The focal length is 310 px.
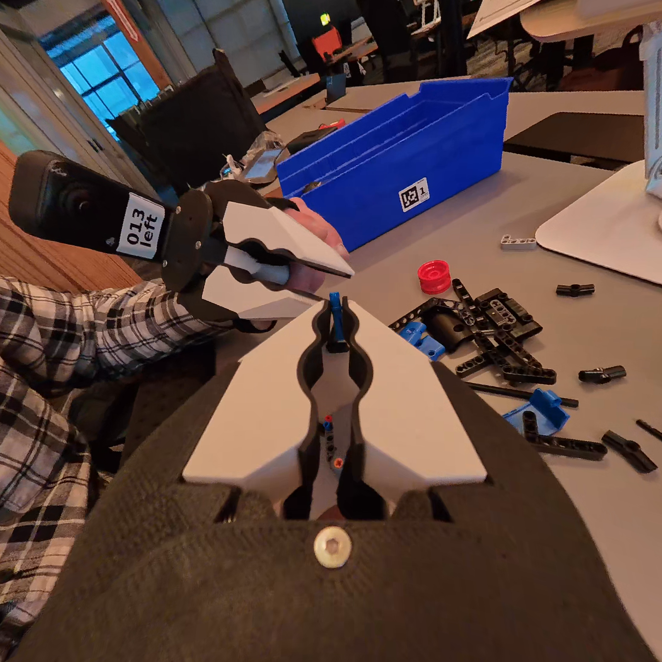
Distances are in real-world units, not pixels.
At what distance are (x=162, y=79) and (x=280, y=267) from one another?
5.283 m

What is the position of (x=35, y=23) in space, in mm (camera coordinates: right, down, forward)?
(-3877, -4037, 4183)

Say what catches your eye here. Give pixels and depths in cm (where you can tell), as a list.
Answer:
- blue pin [337, 321]
- blue bin [387, 169]: 37.6 cm
- table [631, 533]: 14.9 cm
- white code sticker [414, 195]: 41.1 cm

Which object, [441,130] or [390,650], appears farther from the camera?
[441,130]

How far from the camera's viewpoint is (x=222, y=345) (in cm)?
41.4

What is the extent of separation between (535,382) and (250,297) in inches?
7.56

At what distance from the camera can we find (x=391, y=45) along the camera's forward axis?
2.183m

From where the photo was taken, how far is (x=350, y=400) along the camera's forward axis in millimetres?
270

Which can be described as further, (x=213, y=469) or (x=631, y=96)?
(x=631, y=96)

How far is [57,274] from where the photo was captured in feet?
1.853

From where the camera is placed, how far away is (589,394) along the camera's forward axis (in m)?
0.198

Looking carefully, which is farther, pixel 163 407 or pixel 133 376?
pixel 133 376

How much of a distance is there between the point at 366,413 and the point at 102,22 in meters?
7.120

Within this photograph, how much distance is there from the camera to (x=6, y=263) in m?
0.529

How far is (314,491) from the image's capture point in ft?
0.748

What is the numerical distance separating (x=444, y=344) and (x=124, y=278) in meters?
0.718

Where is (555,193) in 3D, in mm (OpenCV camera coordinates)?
(254, -155, 348)

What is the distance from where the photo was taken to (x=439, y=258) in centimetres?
35.2
